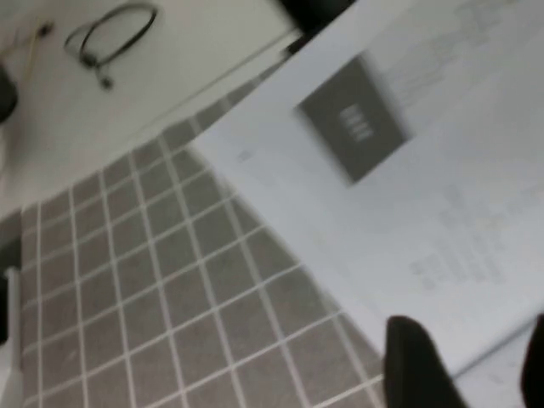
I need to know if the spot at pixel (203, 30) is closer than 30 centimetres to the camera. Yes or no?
No.
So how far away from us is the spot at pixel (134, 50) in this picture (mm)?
Close to 666 millimetres.
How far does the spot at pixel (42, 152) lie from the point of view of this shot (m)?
Its depth is about 0.631 metres.
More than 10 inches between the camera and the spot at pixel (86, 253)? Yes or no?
Yes.
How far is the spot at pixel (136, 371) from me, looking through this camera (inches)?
Approximately 15.1 inches.
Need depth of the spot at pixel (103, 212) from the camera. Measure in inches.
The spot at pixel (103, 212) sits about 20.0 inches away.
